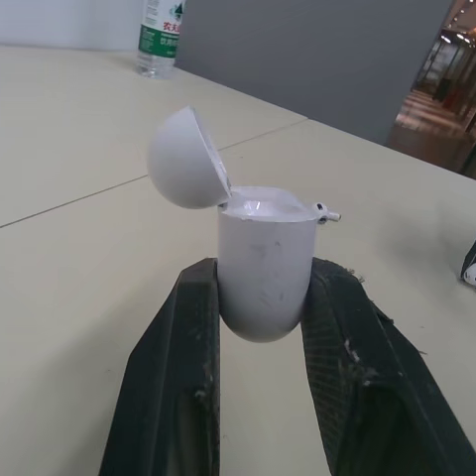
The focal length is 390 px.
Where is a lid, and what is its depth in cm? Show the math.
Position in the image: (185, 169)
Opposite edges: (162, 124), (206, 206)
Size in the image = √((206 − 162)² + (206 − 124)²) = 93 px
Physical size ≈ 1.8 cm
Depth = focal length × physical size / size in the image = 390 × 1.8 / 93 = 7.5 cm
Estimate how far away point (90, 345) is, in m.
0.167
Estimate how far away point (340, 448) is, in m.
0.067
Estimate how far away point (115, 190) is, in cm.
28.8
